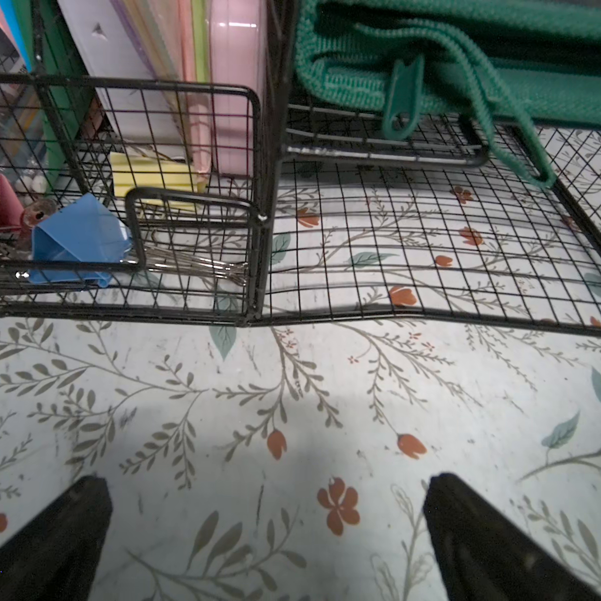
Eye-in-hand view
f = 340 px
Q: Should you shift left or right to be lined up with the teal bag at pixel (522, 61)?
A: Right.
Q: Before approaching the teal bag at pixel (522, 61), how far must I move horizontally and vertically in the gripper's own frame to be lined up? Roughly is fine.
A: Right by 0.08 meters / up by 0.10 meters.
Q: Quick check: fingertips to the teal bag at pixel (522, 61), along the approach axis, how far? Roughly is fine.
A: 0.06 meters.
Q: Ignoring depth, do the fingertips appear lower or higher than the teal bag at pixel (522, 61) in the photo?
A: Lower.
